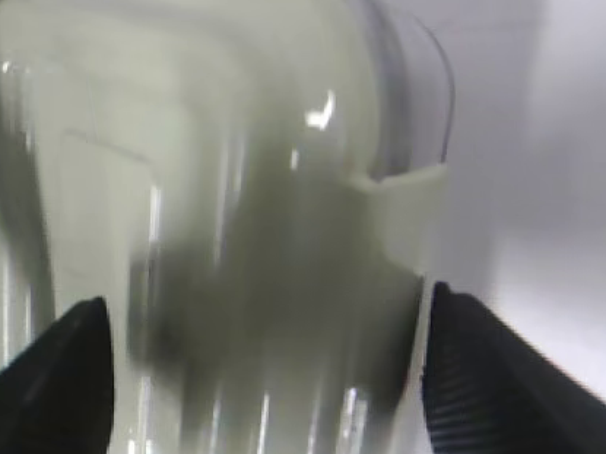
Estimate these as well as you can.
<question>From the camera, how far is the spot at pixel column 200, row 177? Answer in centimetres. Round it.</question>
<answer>11 centimetres</answer>
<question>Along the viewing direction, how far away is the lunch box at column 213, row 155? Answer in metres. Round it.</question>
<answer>0.10 metres</answer>
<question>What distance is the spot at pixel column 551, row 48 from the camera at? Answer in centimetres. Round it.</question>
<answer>13 centimetres</answer>
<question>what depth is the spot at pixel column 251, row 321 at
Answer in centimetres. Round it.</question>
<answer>11 centimetres</answer>
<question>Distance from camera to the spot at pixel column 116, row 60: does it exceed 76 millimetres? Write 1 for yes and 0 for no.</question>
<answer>1</answer>
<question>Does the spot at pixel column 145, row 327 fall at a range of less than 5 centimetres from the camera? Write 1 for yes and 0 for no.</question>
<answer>0</answer>
